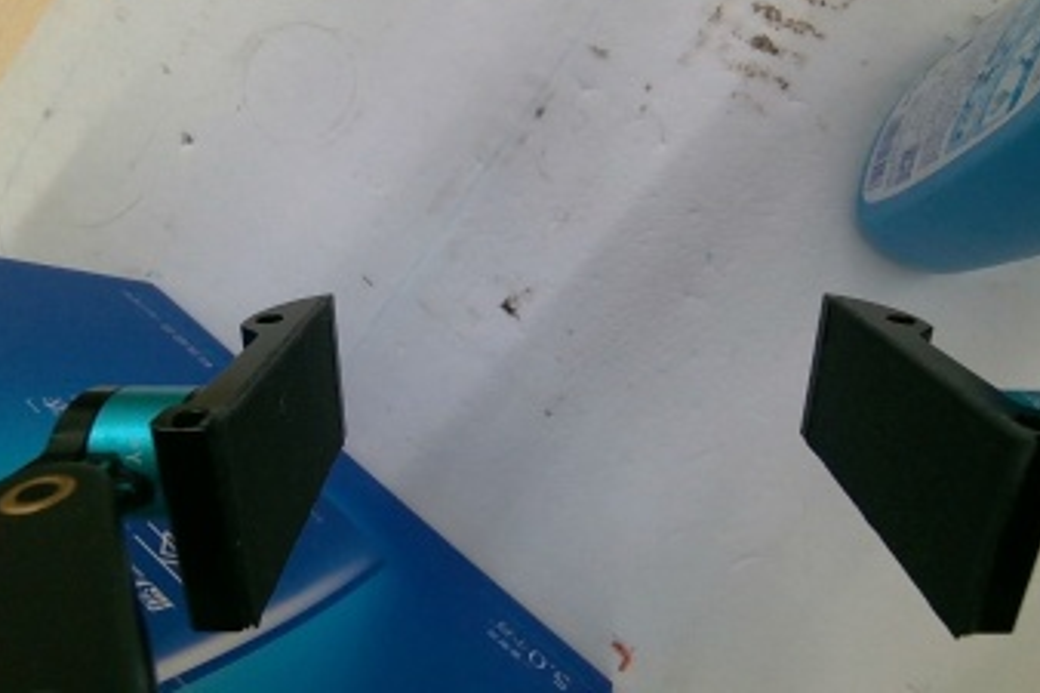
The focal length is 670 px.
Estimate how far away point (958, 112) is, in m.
0.174
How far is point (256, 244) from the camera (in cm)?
27.4
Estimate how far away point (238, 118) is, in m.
0.277
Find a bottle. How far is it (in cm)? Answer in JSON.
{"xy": [1016, 167], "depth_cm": 14.9}
